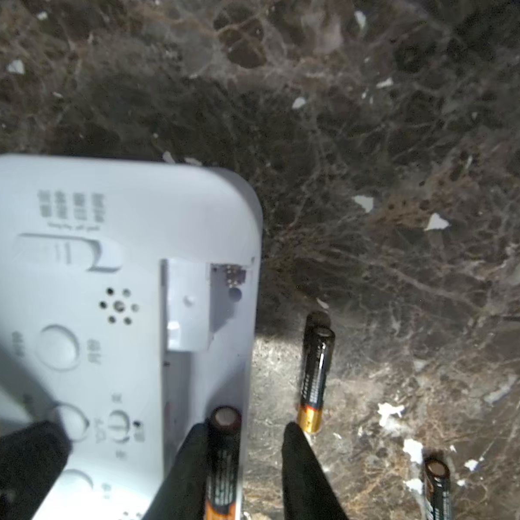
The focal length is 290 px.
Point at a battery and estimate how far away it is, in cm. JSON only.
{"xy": [318, 342], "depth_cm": 11.6}
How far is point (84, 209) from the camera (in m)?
0.067
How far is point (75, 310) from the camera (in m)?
0.074
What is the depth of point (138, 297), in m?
0.072
